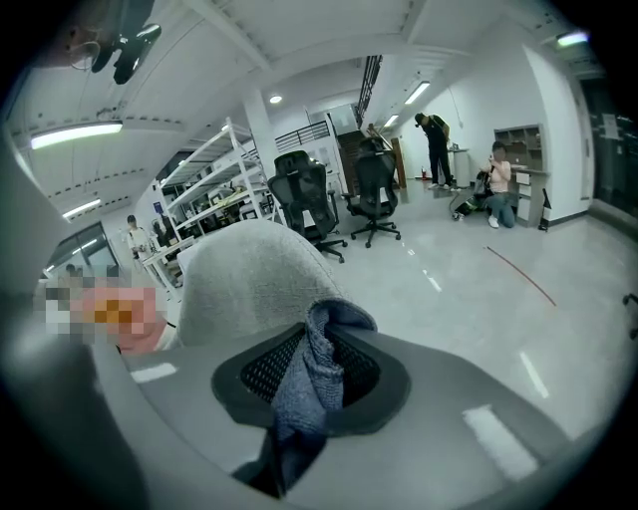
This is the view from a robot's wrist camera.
<question>Checking: how far is the cloth seen at (309, 374) from my camera right now, in m? Tell me briefly.</question>
<answer>Depth: 0.09 metres.</answer>
<question>Work out how far the cloth seen at (309, 374) is from the point at (371, 127). I need it in m. Tell me briefly.</question>
<answer>I'd say 6.50 metres.</answer>
<question>the depth at the point at (379, 246), in m? Tell me briefly.</question>
<answer>Around 1.63 metres.</answer>
<question>How far is the point at (235, 129) to the point at (379, 246), in m? Tell me briefly.</question>
<answer>2.29 metres</answer>
<question>Which one is more distant from the lens: the point at (371, 127) or the point at (356, 232)? Tell me briefly.</question>
<answer>The more distant is the point at (371, 127).</answer>
<question>At what distance from the camera does the point at (450, 235) appear, in m? Tell me briefly.</question>
<answer>That's 1.37 metres.</answer>
<question>Work out whether the point at (235, 129) or the point at (306, 178) is the more distant one. Tell me briefly.</question>
<answer>The point at (235, 129), I'd say.</answer>
